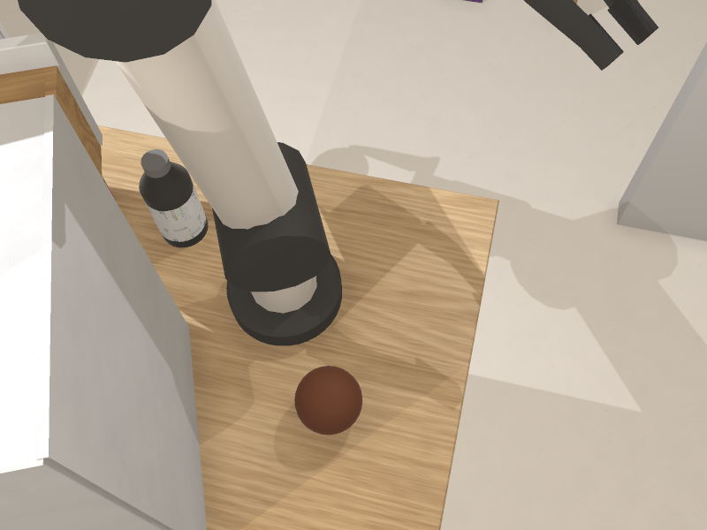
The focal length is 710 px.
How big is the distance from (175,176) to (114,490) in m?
0.421

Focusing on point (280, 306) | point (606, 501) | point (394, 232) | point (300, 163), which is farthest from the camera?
point (606, 501)

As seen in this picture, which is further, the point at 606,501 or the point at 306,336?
the point at 606,501

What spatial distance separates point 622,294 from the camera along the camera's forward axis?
184.2 centimetres

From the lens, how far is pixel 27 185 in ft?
1.482

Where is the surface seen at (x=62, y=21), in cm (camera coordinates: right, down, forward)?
(-15.9, -13.3, 38.7)

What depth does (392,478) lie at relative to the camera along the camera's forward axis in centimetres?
75.0

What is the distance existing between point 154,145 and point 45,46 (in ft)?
1.470

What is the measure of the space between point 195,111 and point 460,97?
1783 millimetres

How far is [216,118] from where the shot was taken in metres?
0.508

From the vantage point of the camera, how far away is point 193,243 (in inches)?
35.04

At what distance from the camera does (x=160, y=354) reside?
2.183 ft

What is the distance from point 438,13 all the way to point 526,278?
101.0cm

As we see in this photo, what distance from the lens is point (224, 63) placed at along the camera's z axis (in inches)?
19.02

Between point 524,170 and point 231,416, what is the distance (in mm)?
1470

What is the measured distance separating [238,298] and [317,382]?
155 mm

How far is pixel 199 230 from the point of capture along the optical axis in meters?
0.880

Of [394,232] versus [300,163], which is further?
[394,232]

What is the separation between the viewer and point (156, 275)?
714mm

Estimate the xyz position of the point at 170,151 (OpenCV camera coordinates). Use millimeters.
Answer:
(-251, -155, 966)

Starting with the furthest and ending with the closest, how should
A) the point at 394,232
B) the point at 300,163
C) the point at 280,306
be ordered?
the point at 394,232 > the point at 280,306 > the point at 300,163

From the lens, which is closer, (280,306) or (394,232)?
(280,306)

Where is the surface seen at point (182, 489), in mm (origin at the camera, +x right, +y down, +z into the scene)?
(-158, 208, 654)
